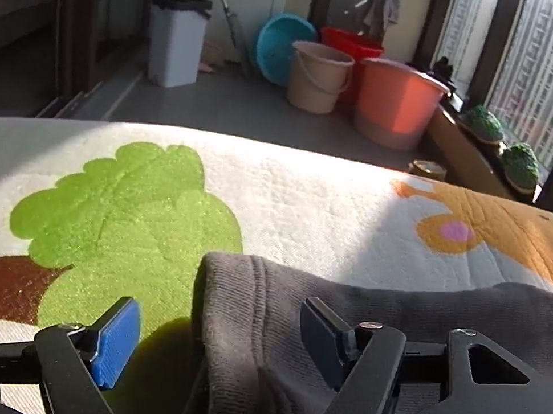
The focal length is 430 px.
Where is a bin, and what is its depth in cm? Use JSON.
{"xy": [176, 36], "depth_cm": 162.3}
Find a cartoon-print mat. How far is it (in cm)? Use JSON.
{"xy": [131, 196], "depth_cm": 27.0}
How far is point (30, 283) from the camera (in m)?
0.199
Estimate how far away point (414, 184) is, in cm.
34.4
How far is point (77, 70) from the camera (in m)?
1.372
